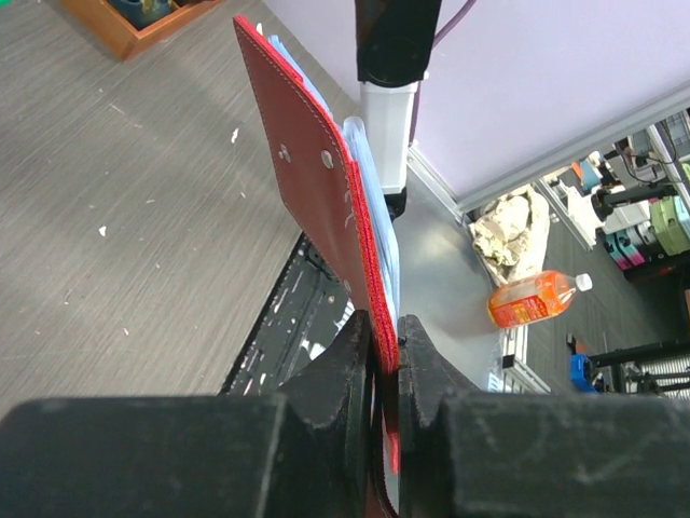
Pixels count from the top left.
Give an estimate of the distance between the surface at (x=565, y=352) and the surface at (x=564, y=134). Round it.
Roughly 2.80 m

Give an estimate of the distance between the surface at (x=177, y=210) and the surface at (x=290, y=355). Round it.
Roughly 0.22 m

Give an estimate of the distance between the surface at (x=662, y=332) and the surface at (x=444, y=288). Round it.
Roughly 5.57 m

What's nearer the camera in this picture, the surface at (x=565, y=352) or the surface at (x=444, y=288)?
The surface at (x=444, y=288)

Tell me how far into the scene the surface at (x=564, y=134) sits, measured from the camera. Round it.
Roughly 0.84 m

